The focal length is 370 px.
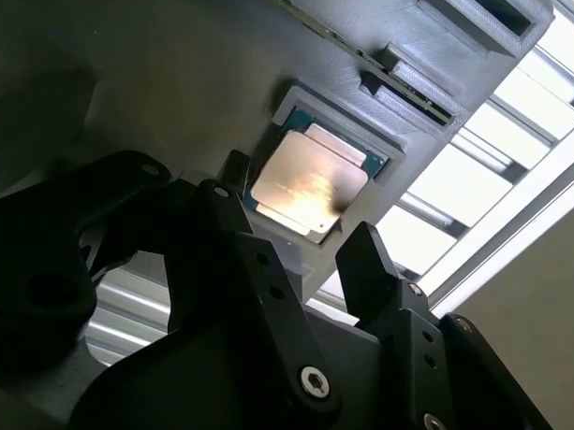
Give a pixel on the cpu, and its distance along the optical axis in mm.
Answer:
(311, 183), 162 mm

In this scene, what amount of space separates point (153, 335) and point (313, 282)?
118mm

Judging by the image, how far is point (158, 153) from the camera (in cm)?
17.0

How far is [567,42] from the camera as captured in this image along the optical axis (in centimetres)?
15.0

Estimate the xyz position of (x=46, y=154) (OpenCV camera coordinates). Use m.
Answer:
(-0.112, -0.028, 0.171)

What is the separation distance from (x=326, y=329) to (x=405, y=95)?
0.091m

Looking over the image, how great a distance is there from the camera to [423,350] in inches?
3.36

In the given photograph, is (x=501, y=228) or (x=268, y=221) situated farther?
(x=501, y=228)

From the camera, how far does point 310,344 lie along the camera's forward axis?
69 mm

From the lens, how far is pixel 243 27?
142 mm

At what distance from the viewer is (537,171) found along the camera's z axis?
18.2 centimetres

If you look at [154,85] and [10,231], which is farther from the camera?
[154,85]

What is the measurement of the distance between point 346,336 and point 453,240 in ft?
0.468

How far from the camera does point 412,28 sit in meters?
0.141

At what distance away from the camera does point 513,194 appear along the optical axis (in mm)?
189

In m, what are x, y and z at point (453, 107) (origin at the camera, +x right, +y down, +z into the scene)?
(0.061, -0.039, 0.134)

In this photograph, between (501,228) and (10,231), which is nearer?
(10,231)

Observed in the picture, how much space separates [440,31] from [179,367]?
0.147m
